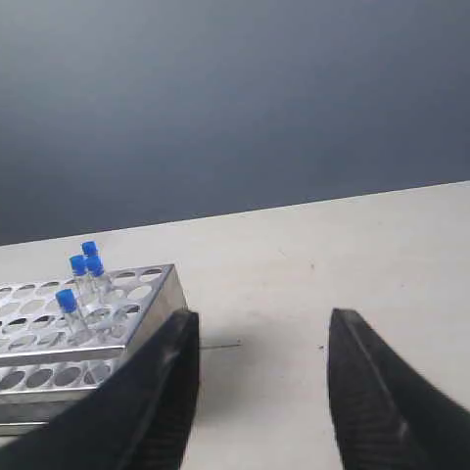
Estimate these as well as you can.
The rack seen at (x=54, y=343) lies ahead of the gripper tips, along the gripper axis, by 213 millimeters.
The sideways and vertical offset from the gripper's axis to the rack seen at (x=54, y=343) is 159 millimeters left and 149 millimeters down.
